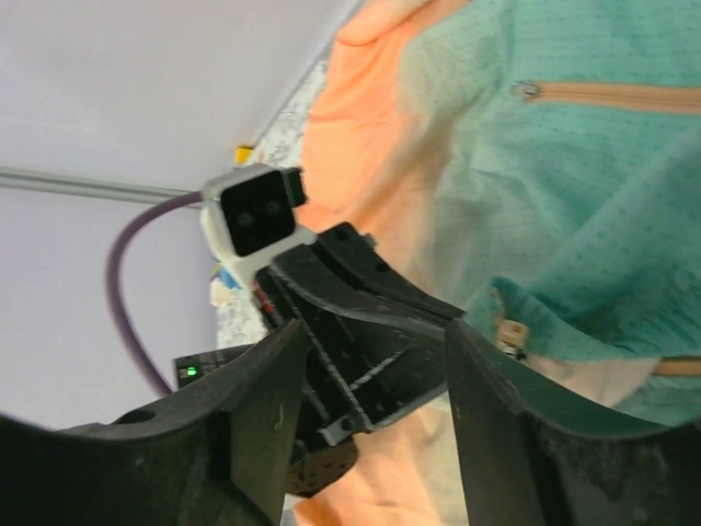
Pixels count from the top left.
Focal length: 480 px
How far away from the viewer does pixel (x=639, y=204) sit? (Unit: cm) 13.6 centimetres.
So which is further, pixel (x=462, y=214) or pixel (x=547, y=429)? Pixel (x=462, y=214).
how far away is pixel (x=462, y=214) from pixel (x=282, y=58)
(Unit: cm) 41.8 centimetres.
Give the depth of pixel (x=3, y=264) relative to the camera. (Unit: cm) 88.3 centimetres.
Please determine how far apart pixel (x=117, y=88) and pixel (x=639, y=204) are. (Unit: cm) 71.0 centimetres.
